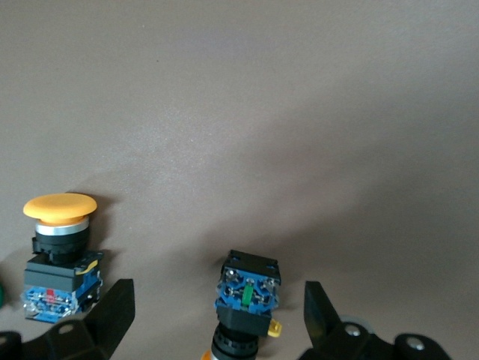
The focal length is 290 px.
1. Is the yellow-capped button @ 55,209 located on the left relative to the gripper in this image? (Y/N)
Y
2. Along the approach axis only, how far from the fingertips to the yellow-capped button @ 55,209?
About 0.3 in along the axis.
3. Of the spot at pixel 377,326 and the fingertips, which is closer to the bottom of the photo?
The spot at pixel 377,326 is nearer the bottom of the photo than the fingertips.
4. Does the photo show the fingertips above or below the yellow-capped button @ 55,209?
In the photo, the fingertips are below the yellow-capped button @ 55,209.
